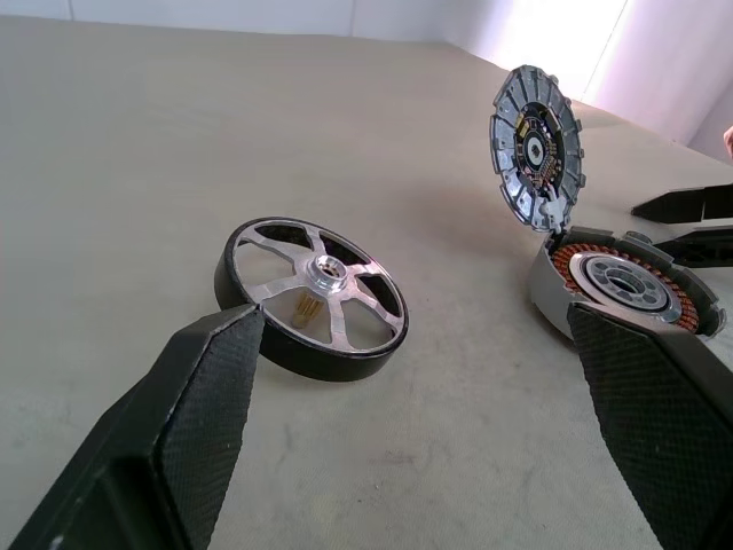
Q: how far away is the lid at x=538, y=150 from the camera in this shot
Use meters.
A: The camera is 0.249 m from the lid at x=538, y=150.
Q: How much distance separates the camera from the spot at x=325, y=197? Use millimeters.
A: Close to 293 mm.
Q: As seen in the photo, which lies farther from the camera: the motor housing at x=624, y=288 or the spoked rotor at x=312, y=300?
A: It would be the motor housing.
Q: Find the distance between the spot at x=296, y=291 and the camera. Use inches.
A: The spot at x=296, y=291 sits about 7.1 in away.
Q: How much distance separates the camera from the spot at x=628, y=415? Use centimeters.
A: Around 8.0 cm.
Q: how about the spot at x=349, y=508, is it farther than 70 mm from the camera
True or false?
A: true
